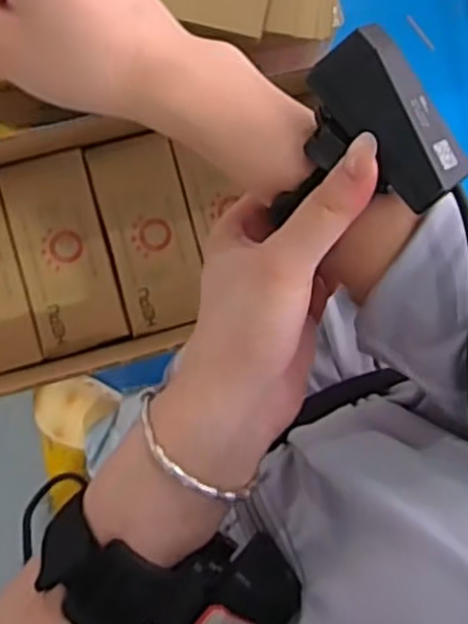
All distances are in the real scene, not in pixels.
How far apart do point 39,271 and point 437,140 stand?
32.97 inches

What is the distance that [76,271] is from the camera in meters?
1.036

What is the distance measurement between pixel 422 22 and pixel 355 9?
0.138 metres

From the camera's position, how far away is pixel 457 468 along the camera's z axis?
0.307m

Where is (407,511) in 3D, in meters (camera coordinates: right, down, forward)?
(0.064, 0.071, 0.279)

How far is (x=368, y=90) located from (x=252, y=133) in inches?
2.01

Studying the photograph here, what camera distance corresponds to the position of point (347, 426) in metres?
0.379

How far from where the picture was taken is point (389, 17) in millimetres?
1324

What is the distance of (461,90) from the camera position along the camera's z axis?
53.81 inches

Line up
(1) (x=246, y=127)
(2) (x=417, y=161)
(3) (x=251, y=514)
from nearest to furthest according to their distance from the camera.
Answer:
(2) (x=417, y=161) → (1) (x=246, y=127) → (3) (x=251, y=514)

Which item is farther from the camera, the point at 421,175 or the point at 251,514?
the point at 251,514

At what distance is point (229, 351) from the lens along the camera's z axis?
29.3cm

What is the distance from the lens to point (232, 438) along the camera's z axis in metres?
0.309

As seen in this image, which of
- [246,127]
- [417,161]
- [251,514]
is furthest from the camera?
[251,514]

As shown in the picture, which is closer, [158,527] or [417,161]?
[417,161]

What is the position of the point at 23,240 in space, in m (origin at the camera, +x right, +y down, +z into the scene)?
(-0.279, -0.101, 1.026)

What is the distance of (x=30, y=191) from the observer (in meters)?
1.025

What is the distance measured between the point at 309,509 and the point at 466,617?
0.147 m

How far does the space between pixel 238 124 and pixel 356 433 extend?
0.165 metres

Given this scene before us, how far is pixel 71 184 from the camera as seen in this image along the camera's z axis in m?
1.027

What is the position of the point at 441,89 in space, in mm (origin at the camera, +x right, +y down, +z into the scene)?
(402, -430, 1349)

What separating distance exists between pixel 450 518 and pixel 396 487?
1.52 inches

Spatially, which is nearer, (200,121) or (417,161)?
(417,161)
